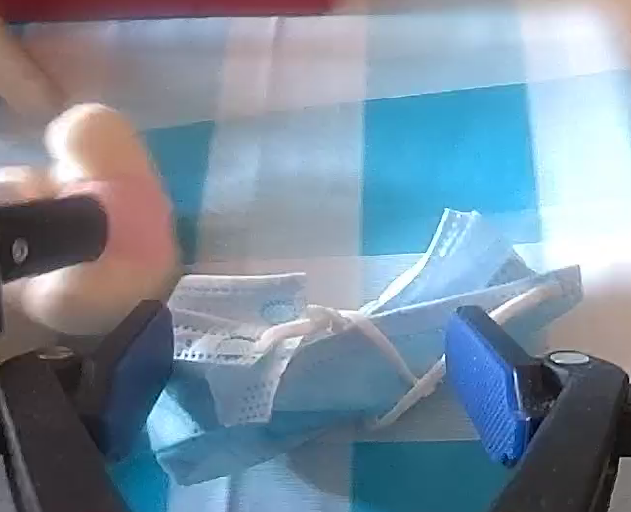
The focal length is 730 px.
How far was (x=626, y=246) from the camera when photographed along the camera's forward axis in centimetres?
20.0

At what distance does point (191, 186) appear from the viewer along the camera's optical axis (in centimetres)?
25.1

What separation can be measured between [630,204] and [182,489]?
0.158 meters

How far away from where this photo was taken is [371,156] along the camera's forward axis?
235 mm

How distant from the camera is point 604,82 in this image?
0.219 metres

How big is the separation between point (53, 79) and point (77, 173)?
0.105 m

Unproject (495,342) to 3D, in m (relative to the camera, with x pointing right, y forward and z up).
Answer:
(0.028, 0.113, -0.014)

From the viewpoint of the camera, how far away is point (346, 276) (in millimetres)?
222

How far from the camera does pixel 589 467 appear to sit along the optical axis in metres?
0.071

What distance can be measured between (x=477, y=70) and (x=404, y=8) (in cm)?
4.0

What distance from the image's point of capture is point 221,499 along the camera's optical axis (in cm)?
20.7

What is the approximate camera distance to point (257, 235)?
236 millimetres

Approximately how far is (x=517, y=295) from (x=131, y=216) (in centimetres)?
11.3

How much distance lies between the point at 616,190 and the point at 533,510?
164 millimetres

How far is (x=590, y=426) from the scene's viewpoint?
3.10 inches

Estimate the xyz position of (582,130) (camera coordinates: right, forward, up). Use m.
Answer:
(0.084, 0.216, 0.038)

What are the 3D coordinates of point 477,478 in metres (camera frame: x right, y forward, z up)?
(0.044, 0.190, -0.062)
